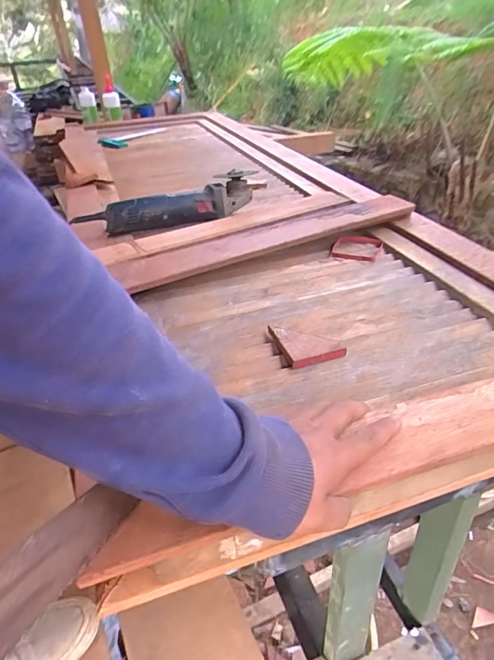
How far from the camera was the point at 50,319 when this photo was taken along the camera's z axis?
0.21 metres

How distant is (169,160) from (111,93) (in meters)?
0.87

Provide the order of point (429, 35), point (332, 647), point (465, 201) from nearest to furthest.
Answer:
point (332, 647) < point (429, 35) < point (465, 201)

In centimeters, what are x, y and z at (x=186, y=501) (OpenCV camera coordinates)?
(-3.8, 10.6, 28.2)

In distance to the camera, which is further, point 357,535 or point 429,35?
point 429,35

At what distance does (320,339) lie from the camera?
0.52 m

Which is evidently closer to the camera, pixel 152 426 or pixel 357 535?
pixel 152 426

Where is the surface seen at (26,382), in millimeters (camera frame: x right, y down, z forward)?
(-105, 25, 217)

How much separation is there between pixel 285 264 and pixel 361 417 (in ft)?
1.15

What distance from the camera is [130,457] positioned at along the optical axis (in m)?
0.26

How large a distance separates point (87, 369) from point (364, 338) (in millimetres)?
369

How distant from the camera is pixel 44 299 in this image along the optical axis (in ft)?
0.68

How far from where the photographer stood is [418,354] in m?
0.50

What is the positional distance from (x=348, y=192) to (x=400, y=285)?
319 mm

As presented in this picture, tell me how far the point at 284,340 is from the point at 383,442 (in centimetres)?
18.2

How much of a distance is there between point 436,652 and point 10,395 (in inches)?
30.30

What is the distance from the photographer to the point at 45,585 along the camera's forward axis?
0.28m

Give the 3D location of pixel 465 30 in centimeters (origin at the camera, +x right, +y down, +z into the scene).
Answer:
(110.3, -151.0, 229.0)

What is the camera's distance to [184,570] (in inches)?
13.02

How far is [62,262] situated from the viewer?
21.0cm

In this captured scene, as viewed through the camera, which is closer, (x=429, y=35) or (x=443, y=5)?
(x=429, y=35)

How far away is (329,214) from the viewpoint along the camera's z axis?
728 mm

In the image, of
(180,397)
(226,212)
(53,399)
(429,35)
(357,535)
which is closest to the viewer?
(53,399)
